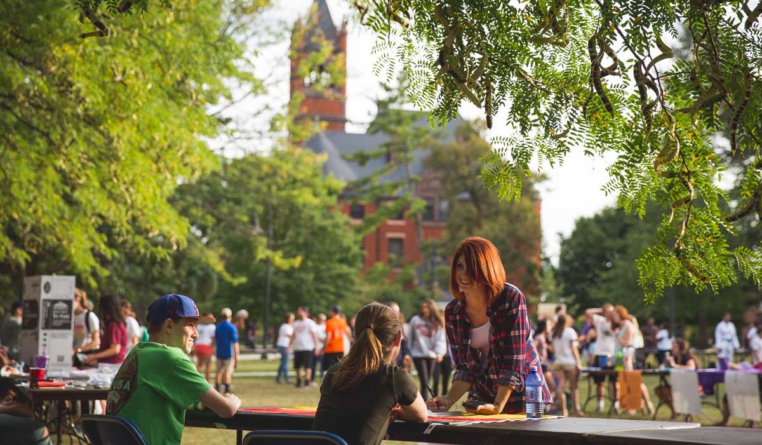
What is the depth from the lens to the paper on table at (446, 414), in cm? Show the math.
Edge pixels: (428, 414), (463, 413)
Real span across the view ~ 19.1 cm
Span in pixels = sqrt((463 - 428)**2 + (414 - 413)**2) = 35 px
Focal length ~ 890 px
Distance from the camera = focal length * real span / span in pixels = 890 * 19.1 / 35 = 485.7 cm
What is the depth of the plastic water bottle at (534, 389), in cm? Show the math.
Edge pixels: (533, 367), (535, 418)
Real span across the view ~ 28.0 cm
Span in pixels = sqrt((535 - 533)**2 + (418 - 367)**2) = 51 px
Distance from the camera = focal length * real span / span in pixels = 890 * 28.0 / 51 = 488.6 cm
